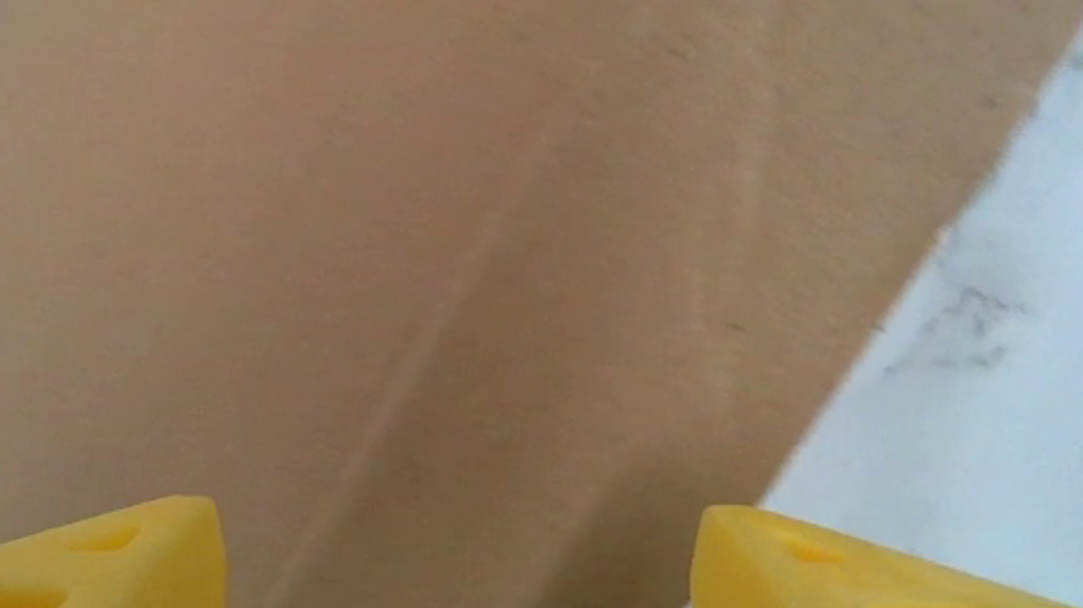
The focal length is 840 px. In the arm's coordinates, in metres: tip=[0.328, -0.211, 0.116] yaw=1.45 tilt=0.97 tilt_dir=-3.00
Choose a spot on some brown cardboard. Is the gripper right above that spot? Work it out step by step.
Brown cardboard: pixel (420, 168)
Spot straight below the gripper: (626, 596)
Error right in the picture ≈ -0.012 m
Error up in the picture ≈ 0.059 m
Picture right, in the arm's axes = (cos(yaw), sin(yaw)) = (cos(1.45), sin(1.45)) = (0.121, 0.993)
Picture up, in the arm's axes = (-sin(yaw), cos(yaw)) = (-0.993, 0.121)
Move = error right · picture right + error up · picture up = -0.012 · (0.121, 0.993) + 0.059 · (-0.993, 0.121) = (-0.060, -0.005) m
Target = tip + move = (0.328, -0.211) + (-0.060, -0.005) = (0.268, -0.216) m
Length of the move = √((-0.060)² + (-0.005)²) = 0.060 m
Lined up (within 0.02 m)? 0.060 ≥ 0.02, so no
